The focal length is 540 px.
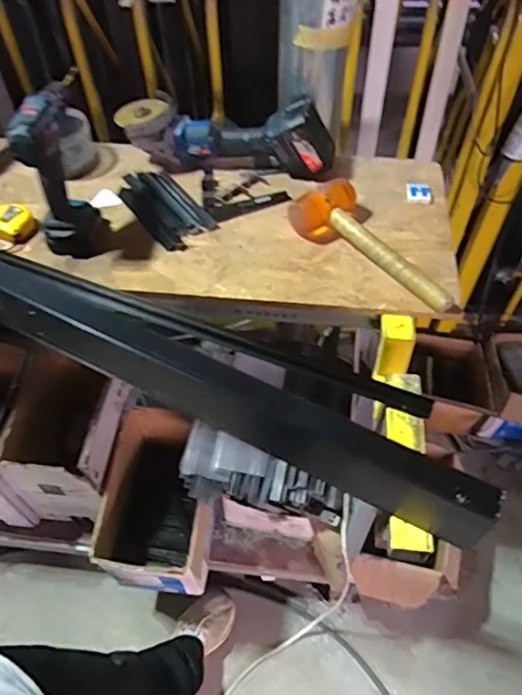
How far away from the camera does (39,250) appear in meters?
0.865

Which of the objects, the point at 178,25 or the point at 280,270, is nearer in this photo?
the point at 280,270

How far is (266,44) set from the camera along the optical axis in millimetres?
1129

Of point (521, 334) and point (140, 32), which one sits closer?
point (140, 32)

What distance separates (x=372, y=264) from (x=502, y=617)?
1072 mm

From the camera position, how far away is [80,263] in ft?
2.798

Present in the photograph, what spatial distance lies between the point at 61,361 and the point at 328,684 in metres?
0.989

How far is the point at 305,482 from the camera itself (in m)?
1.046

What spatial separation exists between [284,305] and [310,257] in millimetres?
103

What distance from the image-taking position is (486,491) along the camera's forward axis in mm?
517

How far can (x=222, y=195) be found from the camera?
0.921m

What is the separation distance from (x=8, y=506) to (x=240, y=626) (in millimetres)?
634

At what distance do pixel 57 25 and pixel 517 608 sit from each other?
68.47 inches

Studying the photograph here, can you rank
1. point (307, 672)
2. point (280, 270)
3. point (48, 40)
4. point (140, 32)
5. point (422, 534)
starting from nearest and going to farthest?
point (422, 534) < point (280, 270) < point (140, 32) < point (48, 40) < point (307, 672)

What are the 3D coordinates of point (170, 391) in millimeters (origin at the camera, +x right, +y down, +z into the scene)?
(-141, 69, 830)

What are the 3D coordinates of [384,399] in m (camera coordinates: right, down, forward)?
(0.162, 0.067, 0.699)

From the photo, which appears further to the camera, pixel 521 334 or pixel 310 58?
pixel 521 334

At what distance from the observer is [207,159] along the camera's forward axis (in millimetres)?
964

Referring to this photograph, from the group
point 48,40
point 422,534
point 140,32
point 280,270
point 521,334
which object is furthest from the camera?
point 521,334

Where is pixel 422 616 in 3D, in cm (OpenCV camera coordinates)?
(41.0, 68.0, 135.4)

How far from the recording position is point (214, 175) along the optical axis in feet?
3.123

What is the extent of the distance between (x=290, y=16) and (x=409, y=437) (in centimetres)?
66.2

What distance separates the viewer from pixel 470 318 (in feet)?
5.324
